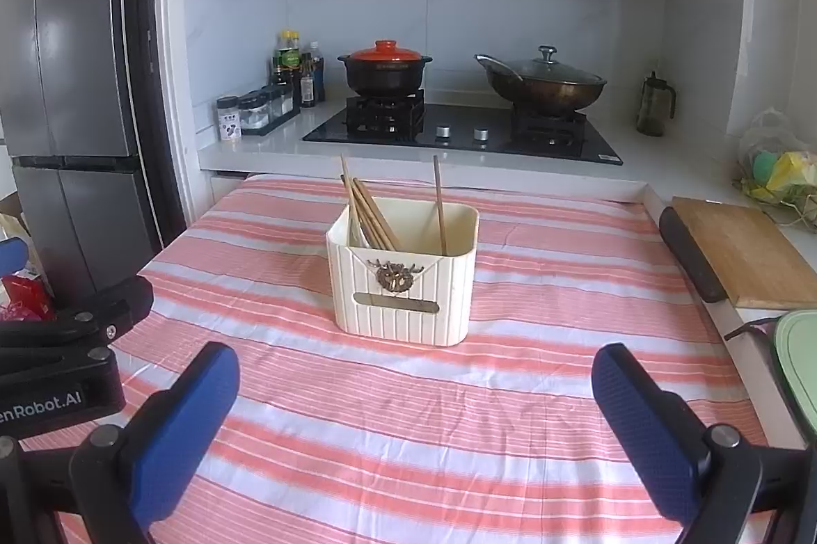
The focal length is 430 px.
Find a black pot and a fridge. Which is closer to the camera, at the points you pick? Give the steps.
Black pot: pixel (369, 76), depth ≈ 104.0 cm
Fridge: pixel (78, 86), depth ≈ 85.6 cm
Compare the depths: 85.6 < 104.0
Closer: fridge
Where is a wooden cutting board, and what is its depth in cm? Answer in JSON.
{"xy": [759, 268], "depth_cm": 46.6}
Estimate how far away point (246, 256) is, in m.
0.635
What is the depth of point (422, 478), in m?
0.326
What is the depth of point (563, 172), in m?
0.828
